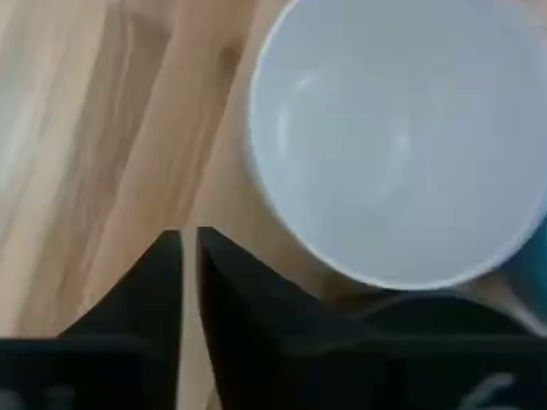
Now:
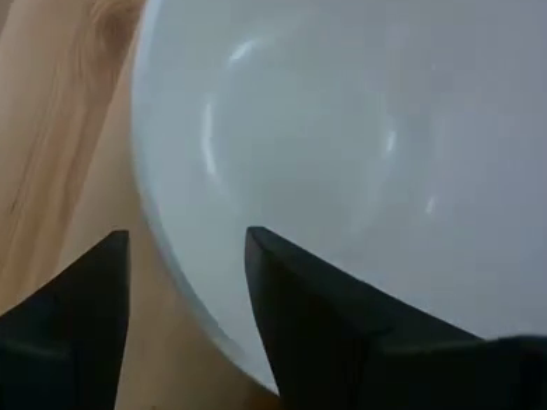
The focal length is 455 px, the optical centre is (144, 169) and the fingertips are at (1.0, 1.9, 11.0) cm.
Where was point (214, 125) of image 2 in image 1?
[286, 127]
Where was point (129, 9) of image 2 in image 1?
[238, 44]
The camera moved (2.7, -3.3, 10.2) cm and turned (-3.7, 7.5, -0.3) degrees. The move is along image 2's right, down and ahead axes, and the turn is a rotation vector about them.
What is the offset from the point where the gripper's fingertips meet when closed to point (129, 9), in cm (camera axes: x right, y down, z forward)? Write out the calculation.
Same point in image 1: (238, 44)
Lens distortion: small
Corrected for the turn = (238, 44) rotated by (3.7, -7.5, 0.3) degrees = (179, 15)
Shift in x = 179 - 129 = 50 px
Pixels from centre = 179 - 144 = 35 px
Depth = (focal length * move right - pixels from centre * move ahead) / shift = (455 * 2.7 - 35 * 10.2) / 50 = (1228.5 - 357) / 50 = 871.5 / 50 = 17.4 cm
Right of the camera = (x - centre x) * depth / focal length = (129 - 144) * 17.4 / 455 = -0.6 cm
Down from the camera = (y - centre y) * depth / focal length = (9 - 169) * 17.4 / 455 = -6.1 cm
Offset = (right, down, depth) - fingertips = (-0.6, -6.1, 17.4) - (1.0, 1.9, 11.0) = (-1.6, -8.0, 6.4) cm
Between the fingers? no
